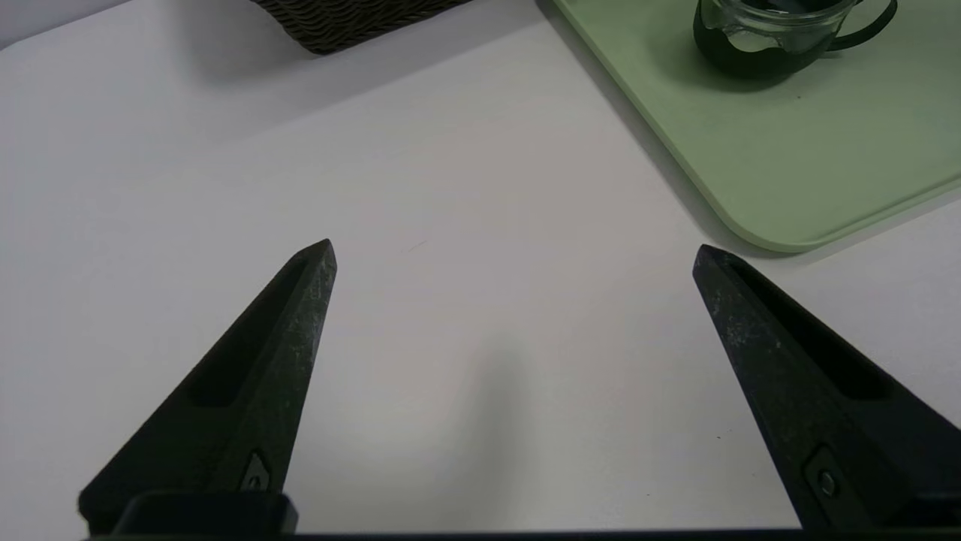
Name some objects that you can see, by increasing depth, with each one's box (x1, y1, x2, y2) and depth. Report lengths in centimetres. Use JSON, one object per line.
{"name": "glass cup", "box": [694, 0, 897, 79], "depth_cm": 25.0}
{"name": "green tray", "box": [554, 0, 961, 252], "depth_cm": 25.5}

